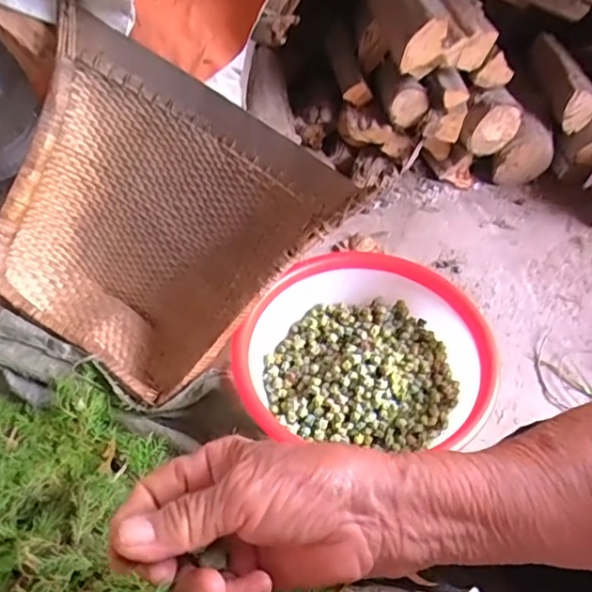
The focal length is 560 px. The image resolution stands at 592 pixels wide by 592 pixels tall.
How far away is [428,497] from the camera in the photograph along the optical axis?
23.4 centimetres

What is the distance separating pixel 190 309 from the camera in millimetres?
877

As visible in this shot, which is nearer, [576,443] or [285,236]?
[576,443]

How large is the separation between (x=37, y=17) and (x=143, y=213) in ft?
0.930

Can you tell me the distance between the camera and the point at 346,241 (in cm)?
103.3

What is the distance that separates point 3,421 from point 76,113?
0.447 metres

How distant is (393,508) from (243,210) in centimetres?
63.8

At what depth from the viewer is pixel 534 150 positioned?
109.4 cm

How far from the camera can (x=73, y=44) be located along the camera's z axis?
0.818 metres

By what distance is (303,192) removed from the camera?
764 millimetres

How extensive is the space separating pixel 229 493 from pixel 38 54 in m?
0.806

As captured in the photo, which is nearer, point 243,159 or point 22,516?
point 22,516

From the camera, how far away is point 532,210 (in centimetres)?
109.6

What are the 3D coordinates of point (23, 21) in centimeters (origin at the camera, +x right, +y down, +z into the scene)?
(-36.5, -36.5, 80.8)

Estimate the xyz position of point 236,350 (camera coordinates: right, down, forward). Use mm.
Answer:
(-79, 73, 744)

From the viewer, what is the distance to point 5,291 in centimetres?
83.6

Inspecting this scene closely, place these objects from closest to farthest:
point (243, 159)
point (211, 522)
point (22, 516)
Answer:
point (211, 522) → point (22, 516) → point (243, 159)

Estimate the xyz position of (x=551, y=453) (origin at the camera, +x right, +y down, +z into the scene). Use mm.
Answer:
(119, 74, 252)

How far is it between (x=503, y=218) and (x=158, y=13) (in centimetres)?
68.6

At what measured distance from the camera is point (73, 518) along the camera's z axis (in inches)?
24.89

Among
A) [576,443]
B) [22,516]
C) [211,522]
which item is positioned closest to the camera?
[211,522]

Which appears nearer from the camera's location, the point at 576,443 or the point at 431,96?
the point at 576,443

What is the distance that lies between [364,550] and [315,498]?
1.30 inches
